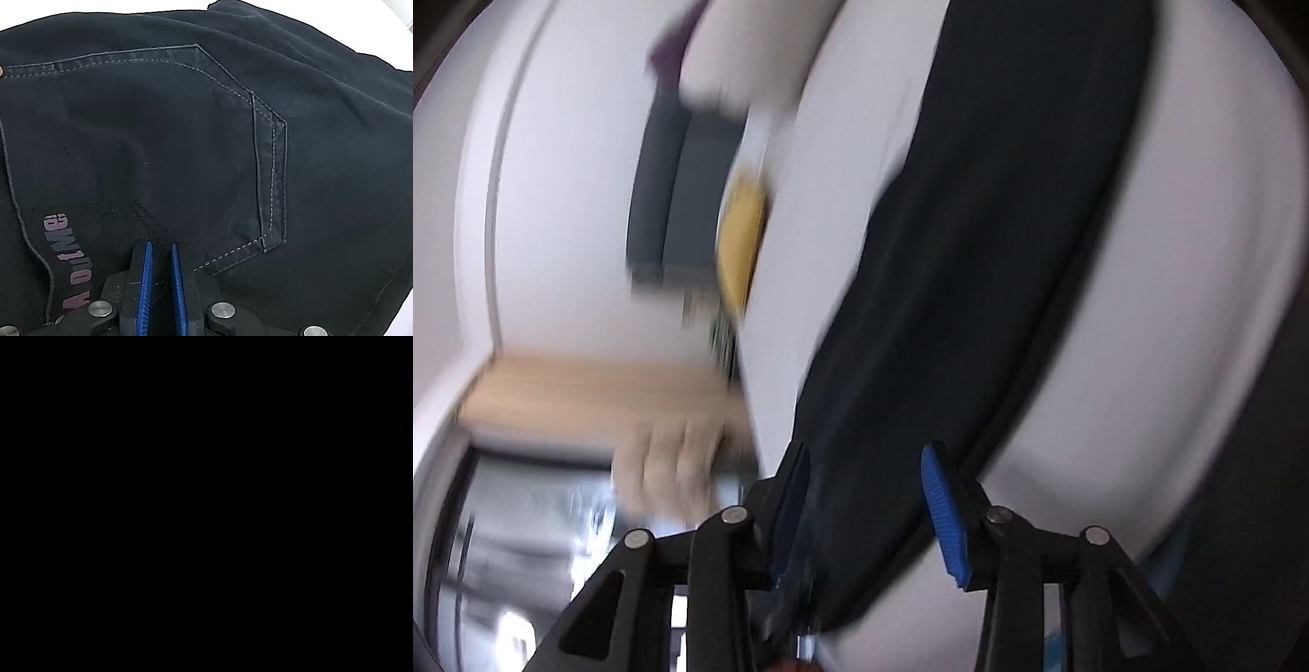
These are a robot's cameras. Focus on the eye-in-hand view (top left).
What's the distance from my viewpoint to the spot at pixel (357, 154) in centimeters? Return JSON.
Answer: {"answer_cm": 19.4}
What's the distance from my viewpoint to the spot at pixel (130, 240) in centimeters? Return JSON.
Answer: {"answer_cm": 12.2}
What's the distance from my viewpoint to the spot at pixel (238, 54) in centimeters? Return JSON.
Answer: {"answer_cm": 18.5}
